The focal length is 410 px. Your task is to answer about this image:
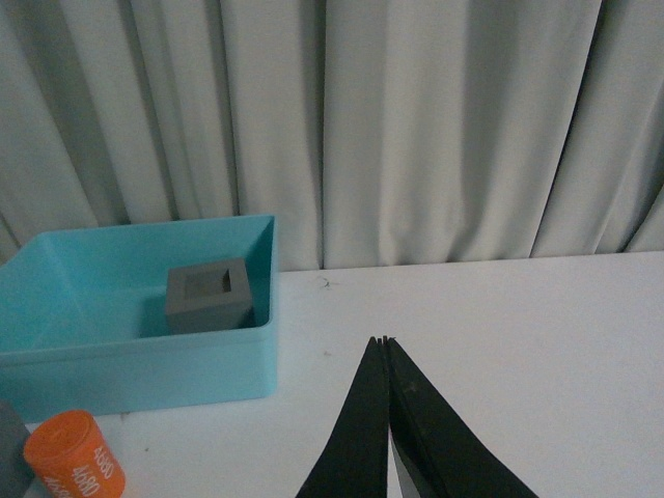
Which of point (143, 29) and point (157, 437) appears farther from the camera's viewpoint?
point (143, 29)

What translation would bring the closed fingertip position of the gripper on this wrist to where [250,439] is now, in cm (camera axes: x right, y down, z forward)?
(-8.5, 15.3, 28.8)

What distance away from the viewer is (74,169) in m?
0.531

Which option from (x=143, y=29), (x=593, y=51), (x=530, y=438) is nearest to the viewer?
(x=530, y=438)

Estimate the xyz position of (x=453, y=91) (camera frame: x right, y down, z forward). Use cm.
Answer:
(14.5, -19.5, 49.3)

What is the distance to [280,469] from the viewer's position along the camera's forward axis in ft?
1.188

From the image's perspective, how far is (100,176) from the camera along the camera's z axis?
54.2 centimetres

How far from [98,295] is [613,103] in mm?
714

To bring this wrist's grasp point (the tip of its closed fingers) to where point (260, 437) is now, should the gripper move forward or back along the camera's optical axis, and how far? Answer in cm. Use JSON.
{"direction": "forward", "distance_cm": 29.0}

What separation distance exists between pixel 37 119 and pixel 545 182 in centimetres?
64.0

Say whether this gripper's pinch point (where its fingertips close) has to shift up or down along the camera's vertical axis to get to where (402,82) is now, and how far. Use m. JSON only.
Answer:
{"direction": "up", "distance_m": 0.221}

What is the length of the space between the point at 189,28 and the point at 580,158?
493mm

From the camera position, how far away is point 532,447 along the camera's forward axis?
37.3 cm

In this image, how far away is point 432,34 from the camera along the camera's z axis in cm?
45.4

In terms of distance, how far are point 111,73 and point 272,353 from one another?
0.354 meters

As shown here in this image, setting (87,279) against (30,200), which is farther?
(87,279)

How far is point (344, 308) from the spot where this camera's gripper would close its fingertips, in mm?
448

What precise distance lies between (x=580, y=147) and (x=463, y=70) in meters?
0.186

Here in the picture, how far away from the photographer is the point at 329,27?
438mm

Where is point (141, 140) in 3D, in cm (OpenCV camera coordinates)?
(-23.3, -13.9, 50.2)

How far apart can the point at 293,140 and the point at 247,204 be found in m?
0.106

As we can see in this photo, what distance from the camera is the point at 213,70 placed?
46.2 centimetres

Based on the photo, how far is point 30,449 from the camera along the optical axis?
29.5cm

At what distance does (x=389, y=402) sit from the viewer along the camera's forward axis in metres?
0.078

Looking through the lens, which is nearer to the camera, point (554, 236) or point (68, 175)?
point (68, 175)

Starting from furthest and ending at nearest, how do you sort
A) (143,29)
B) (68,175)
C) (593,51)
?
(68,175) > (593,51) > (143,29)

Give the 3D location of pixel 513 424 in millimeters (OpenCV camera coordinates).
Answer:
(174, 165, 394)
